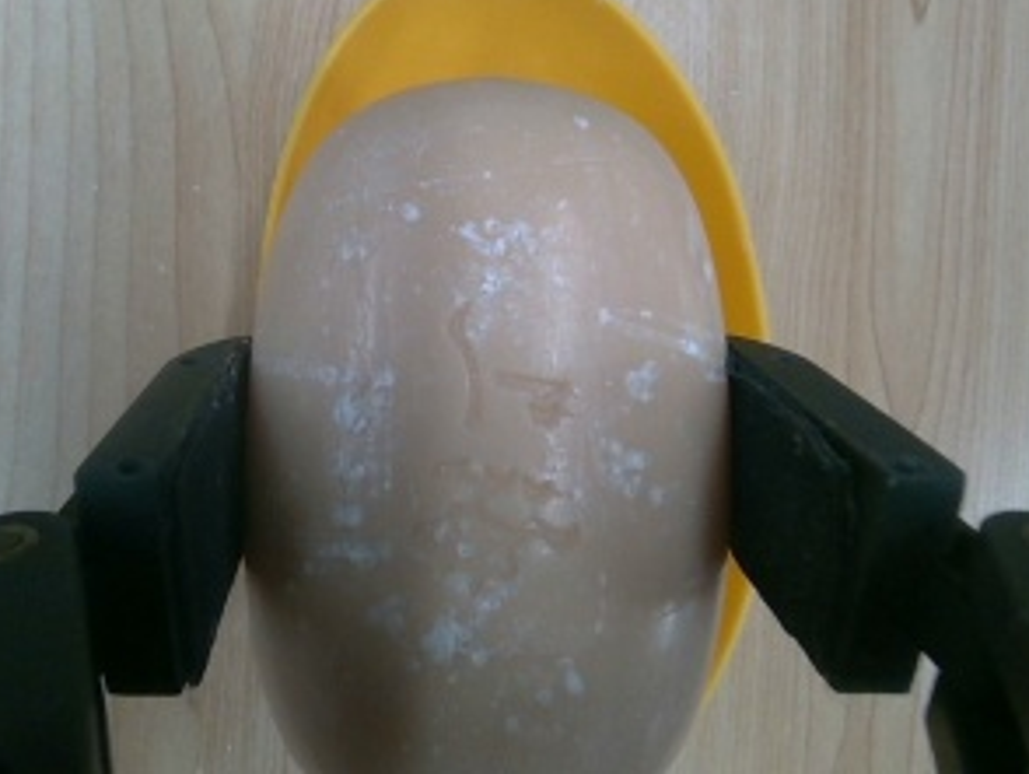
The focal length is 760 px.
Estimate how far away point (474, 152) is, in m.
0.084
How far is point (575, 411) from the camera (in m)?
0.077
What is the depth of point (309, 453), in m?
0.081
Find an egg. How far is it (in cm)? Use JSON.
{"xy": [488, 432], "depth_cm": 7.6}
